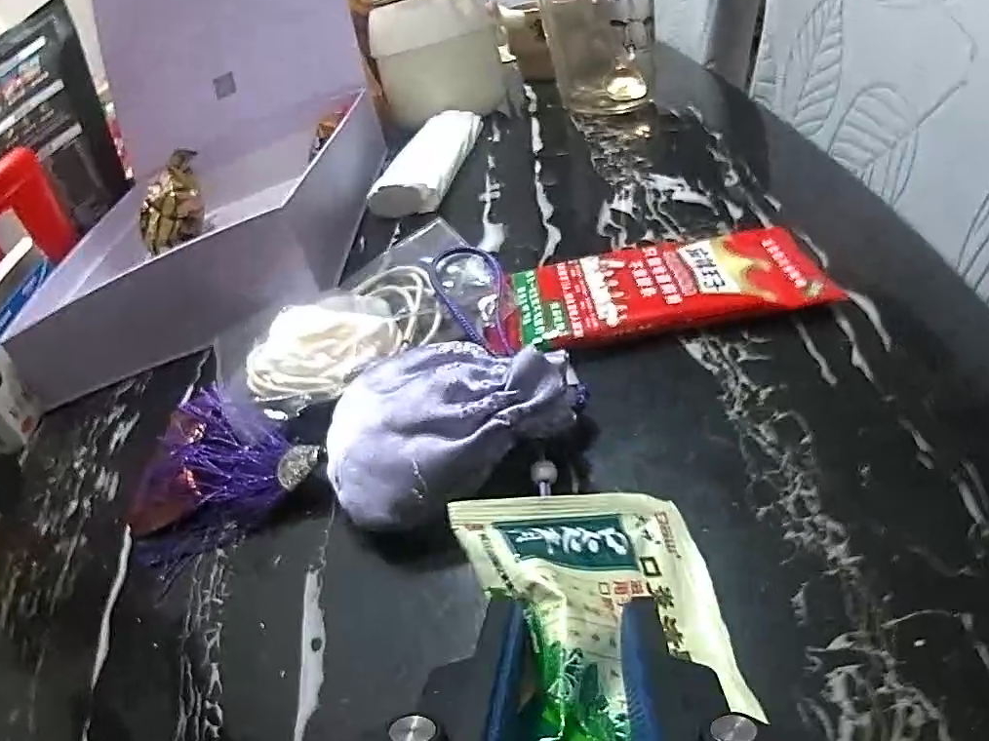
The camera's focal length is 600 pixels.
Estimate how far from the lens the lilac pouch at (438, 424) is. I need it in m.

Approx. 0.158 m

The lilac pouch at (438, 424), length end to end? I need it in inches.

Approx. 2.8 in

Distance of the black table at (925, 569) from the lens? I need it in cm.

Approx. 14.0 cm

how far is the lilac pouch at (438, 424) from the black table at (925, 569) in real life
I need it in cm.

Approx. 13.8 cm

